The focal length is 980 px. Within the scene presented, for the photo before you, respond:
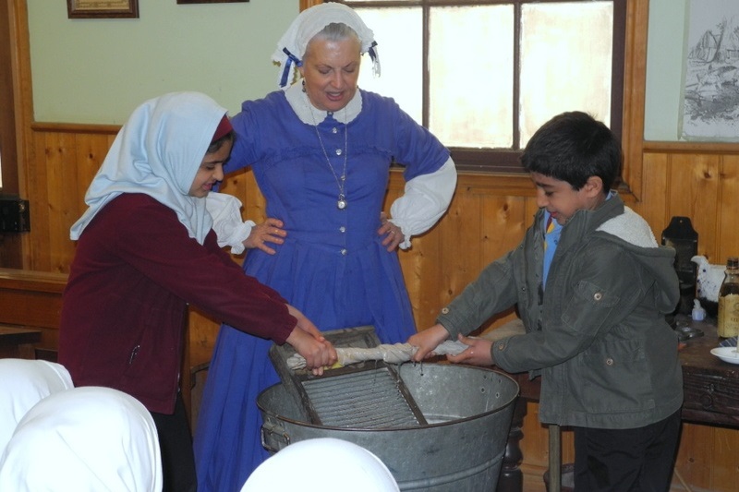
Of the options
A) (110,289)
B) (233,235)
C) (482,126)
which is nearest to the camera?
(110,289)

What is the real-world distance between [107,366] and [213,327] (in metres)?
1.79

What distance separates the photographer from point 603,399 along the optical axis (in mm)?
2420

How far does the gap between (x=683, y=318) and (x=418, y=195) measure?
936mm

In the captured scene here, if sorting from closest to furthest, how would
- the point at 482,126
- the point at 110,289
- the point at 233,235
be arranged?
the point at 110,289, the point at 233,235, the point at 482,126

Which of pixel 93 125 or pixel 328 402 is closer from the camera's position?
pixel 328 402

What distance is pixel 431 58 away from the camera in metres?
3.74

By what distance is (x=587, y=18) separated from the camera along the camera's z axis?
3.49m

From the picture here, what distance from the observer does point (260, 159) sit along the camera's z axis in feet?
9.78

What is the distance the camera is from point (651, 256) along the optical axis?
93.8 inches

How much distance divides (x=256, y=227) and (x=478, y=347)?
0.82 meters

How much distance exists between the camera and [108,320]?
2375mm

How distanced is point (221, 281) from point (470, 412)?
0.75 m

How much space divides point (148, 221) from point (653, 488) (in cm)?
142

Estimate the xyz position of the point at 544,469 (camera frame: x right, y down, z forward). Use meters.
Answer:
(0.67, 0.86, 3.77)

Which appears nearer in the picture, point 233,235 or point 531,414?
point 233,235

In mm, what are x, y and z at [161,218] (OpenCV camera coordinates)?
(-495, -66, 2334)

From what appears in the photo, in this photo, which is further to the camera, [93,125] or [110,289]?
[93,125]

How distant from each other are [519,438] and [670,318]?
603 mm

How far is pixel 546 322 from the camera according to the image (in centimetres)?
250

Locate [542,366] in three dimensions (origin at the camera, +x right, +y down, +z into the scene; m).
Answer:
(0.43, 0.30, 2.46)

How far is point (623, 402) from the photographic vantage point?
7.88ft

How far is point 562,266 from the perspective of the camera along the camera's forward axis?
8.10ft
